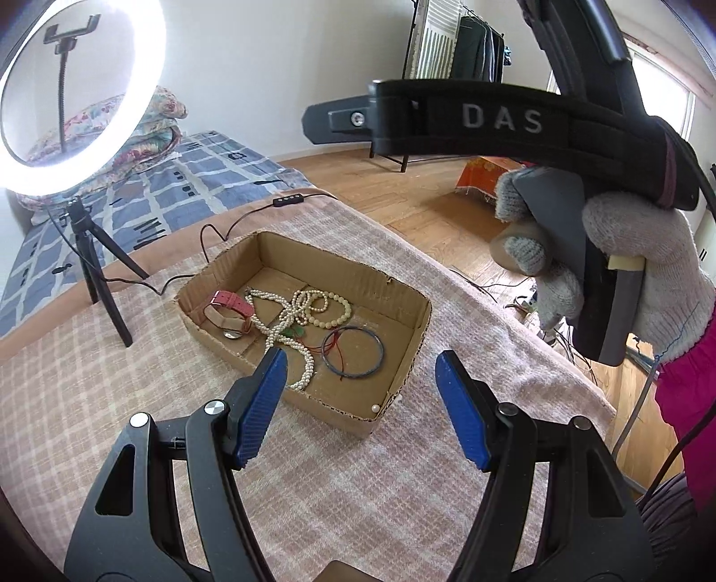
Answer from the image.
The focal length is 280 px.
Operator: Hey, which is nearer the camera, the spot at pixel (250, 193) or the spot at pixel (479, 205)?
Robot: The spot at pixel (250, 193).
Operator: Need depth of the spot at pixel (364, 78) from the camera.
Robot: 5.3 ft.
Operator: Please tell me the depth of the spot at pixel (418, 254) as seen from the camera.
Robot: 1.5 ft.
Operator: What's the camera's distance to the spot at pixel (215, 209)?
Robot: 1.8 ft.
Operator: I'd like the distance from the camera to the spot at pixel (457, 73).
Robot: 5.1 ft.
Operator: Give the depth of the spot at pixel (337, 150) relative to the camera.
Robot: 6.3 ft.
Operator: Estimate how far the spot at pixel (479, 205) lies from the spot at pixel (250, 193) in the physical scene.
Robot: 4.5 ft.
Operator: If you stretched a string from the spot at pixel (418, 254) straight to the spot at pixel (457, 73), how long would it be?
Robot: 6.6 ft.
